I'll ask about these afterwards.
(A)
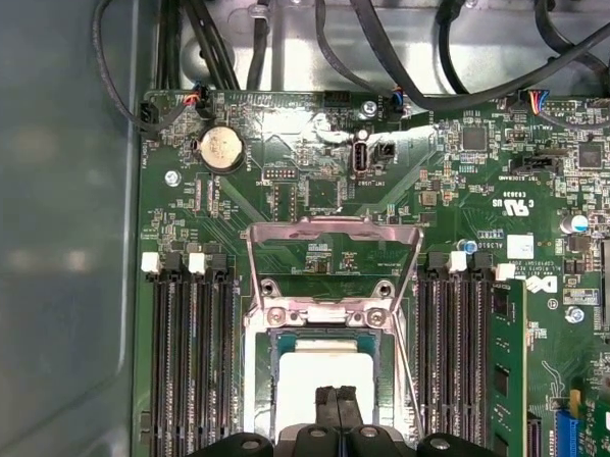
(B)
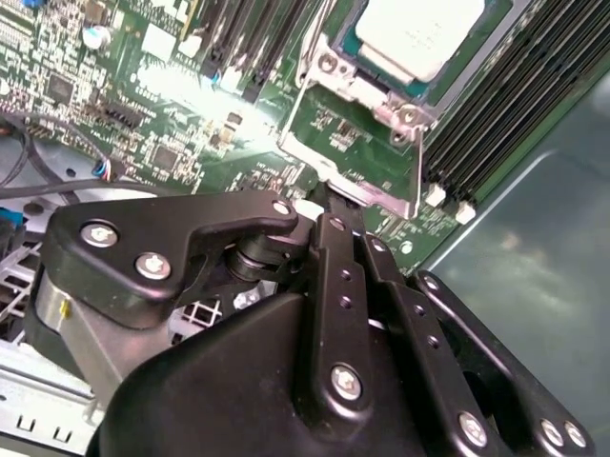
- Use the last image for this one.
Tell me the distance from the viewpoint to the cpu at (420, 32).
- 16.2cm
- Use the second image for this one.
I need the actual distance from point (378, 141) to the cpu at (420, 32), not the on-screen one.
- 5.4cm
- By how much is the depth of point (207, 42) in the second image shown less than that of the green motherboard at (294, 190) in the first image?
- 3.1cm
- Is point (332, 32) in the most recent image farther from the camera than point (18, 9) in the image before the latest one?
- yep
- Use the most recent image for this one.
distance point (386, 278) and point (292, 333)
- 4.3cm
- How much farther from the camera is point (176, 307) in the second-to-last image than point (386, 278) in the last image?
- 7.6cm
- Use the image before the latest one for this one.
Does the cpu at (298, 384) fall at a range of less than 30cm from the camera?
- yep
